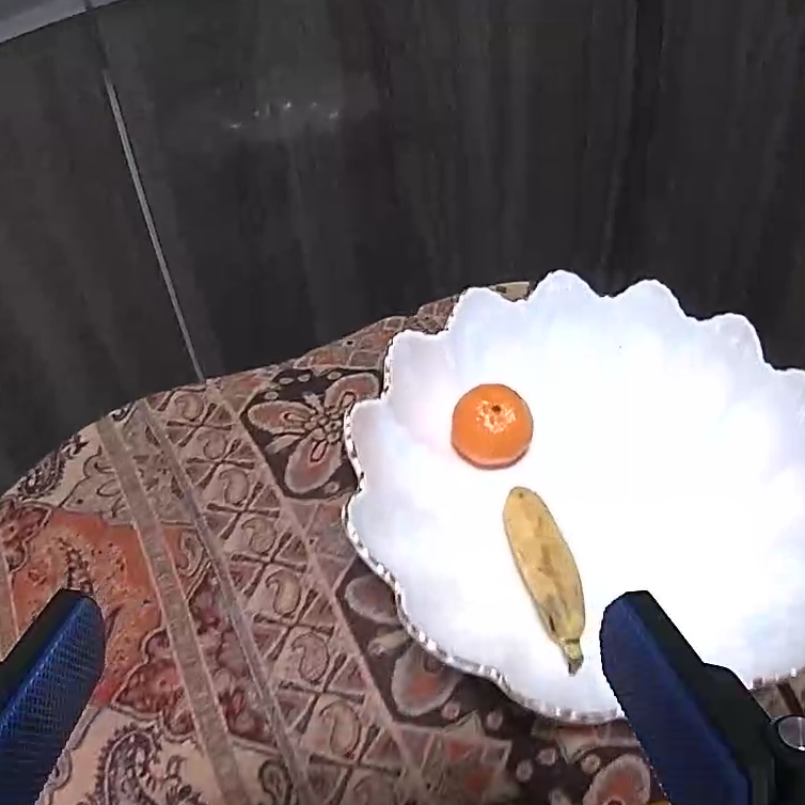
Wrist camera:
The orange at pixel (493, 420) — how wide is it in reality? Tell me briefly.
4.6 cm
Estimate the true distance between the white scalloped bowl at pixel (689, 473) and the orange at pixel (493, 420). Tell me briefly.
I'd say 12.7 cm.
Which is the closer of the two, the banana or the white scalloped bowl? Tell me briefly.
The banana is nearer the lens.
